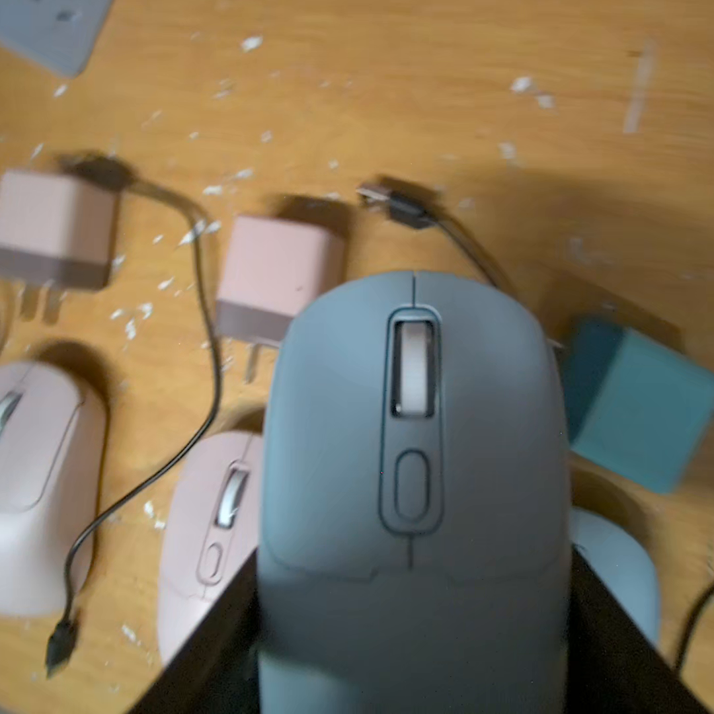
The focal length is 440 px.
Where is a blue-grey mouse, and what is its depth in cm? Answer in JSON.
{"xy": [405, 456], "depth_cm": 6.7}
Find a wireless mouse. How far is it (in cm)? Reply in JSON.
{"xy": [26, 453], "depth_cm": 18.1}
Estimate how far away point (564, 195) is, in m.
0.166
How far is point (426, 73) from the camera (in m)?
0.178
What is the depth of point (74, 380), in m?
0.194
